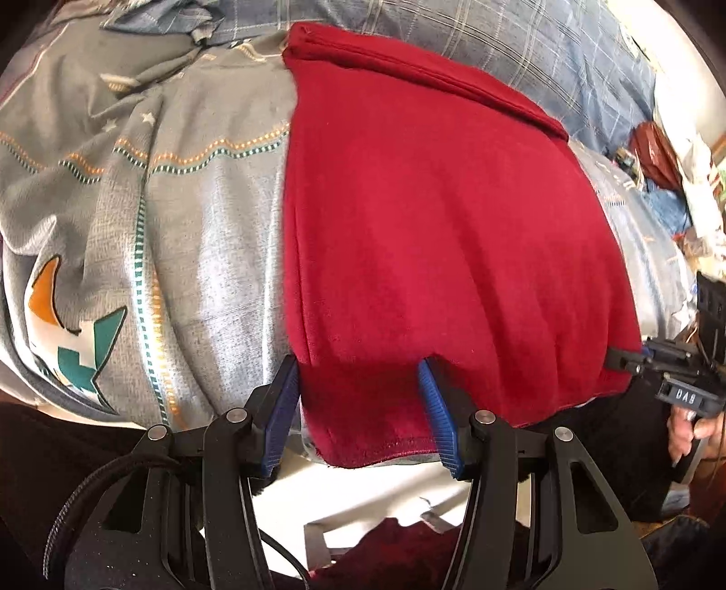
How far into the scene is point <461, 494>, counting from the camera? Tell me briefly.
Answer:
About 48.0 centimeters from the camera.
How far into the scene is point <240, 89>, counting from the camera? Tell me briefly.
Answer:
About 16.7 centimeters from the camera.
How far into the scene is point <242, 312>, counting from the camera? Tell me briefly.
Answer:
About 11.6 centimeters from the camera.
